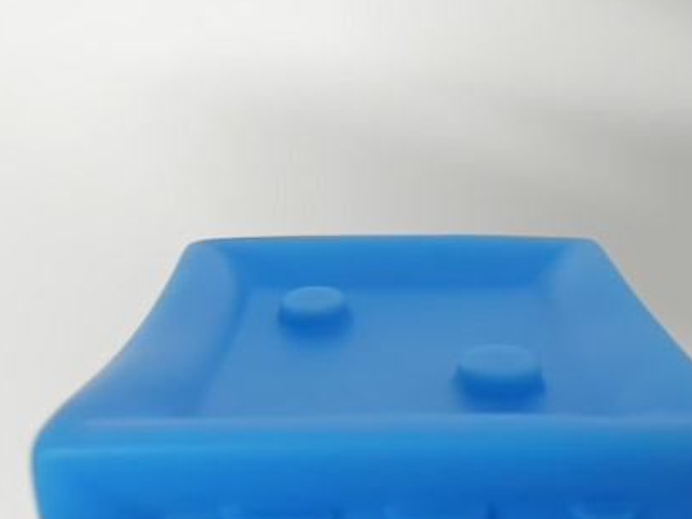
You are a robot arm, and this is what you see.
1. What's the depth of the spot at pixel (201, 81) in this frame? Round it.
about 24 centimeters
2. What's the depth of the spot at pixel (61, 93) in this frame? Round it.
about 24 centimeters
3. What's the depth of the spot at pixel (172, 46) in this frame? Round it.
about 24 centimeters
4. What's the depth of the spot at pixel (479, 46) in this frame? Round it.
about 23 centimeters
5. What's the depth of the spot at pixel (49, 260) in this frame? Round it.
about 26 centimeters
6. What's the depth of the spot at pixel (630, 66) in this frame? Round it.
about 23 centimeters
